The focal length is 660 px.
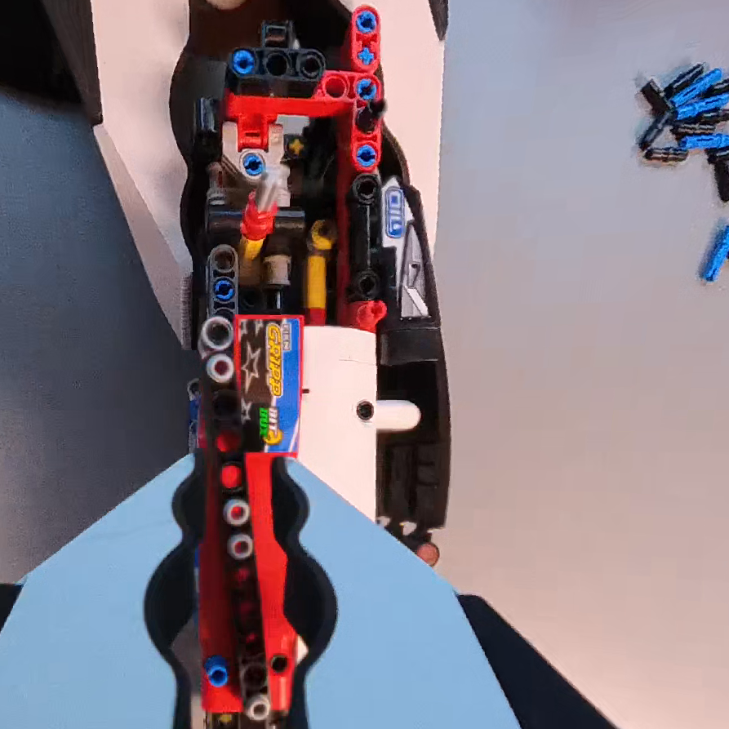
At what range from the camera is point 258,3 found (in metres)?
0.23

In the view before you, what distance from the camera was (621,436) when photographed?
0.31 metres

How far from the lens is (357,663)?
0.253ft

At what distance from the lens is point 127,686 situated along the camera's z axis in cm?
6.8

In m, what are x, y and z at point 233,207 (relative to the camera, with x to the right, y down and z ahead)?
(-0.035, -0.037, 0.177)

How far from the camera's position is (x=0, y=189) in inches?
10.68

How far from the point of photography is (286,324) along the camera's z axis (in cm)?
15.8

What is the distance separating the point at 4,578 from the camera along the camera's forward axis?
23.9cm

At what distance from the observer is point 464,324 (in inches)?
12.07

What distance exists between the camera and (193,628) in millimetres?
251
